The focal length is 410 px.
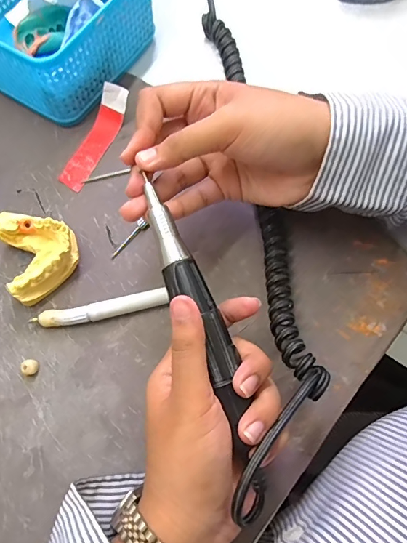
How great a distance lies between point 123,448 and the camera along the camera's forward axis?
0.816 ft

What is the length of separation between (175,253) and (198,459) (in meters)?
0.110

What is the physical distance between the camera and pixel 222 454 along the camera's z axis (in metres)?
0.192

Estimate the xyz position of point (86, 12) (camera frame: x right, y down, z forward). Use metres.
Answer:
(-0.087, -0.187, 0.307)

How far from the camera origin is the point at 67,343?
270 millimetres

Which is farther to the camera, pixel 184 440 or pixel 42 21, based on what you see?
pixel 42 21

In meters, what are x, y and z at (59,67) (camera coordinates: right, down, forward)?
(-0.101, -0.141, 0.290)

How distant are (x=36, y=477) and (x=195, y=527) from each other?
0.116 meters

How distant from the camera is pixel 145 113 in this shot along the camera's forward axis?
24.4cm

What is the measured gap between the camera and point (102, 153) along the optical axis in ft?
1.069

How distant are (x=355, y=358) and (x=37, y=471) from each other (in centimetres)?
21.9

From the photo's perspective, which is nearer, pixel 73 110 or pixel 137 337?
pixel 137 337

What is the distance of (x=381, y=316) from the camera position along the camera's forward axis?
289 mm

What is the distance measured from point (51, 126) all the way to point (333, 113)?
0.726 feet

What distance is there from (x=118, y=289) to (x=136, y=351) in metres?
0.047

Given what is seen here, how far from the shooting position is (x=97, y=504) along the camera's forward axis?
21.2 cm

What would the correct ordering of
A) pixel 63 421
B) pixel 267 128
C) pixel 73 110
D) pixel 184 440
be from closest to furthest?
pixel 184 440, pixel 267 128, pixel 63 421, pixel 73 110

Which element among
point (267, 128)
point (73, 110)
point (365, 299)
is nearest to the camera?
point (267, 128)

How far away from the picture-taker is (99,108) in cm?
33.5

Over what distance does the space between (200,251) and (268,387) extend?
11.7 cm

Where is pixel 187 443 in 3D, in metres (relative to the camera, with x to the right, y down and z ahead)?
(-0.008, 0.083, 0.189)

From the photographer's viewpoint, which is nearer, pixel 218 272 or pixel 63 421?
pixel 63 421

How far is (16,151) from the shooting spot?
0.325 meters
